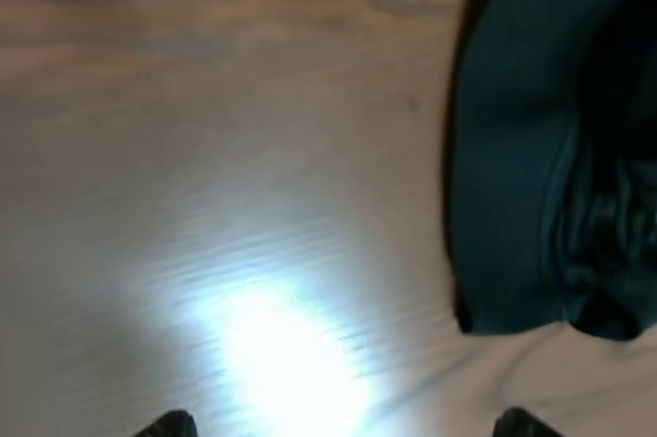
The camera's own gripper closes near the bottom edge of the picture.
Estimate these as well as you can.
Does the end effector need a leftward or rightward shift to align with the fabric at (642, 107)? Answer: right
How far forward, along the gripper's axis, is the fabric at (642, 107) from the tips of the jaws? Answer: around 15.2 cm
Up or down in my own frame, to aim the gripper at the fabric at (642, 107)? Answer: up
